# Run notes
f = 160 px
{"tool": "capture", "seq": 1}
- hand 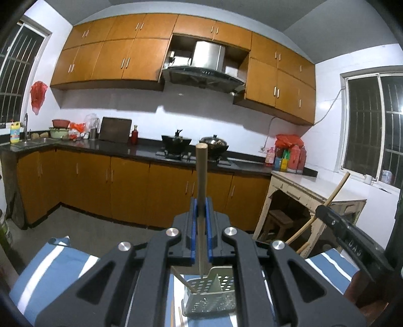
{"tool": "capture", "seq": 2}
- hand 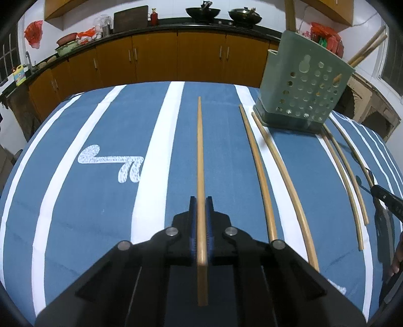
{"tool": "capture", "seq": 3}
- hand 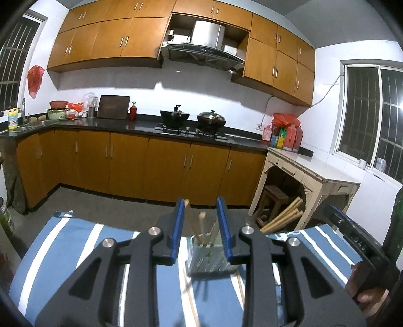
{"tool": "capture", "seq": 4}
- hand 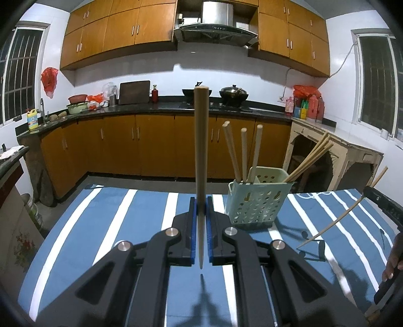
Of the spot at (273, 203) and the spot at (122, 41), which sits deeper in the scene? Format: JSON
{"estimate": "spot at (122, 41)"}
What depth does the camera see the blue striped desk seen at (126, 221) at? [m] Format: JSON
{"estimate_m": 0.34}
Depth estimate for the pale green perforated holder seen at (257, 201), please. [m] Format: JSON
{"estimate_m": 0.30}
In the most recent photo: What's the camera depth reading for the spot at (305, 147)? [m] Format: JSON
{"estimate_m": 1.46}
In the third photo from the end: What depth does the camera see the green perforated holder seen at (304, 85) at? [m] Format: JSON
{"estimate_m": 0.15}
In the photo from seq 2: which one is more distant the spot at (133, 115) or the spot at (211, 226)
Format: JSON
{"estimate": "spot at (133, 115)"}
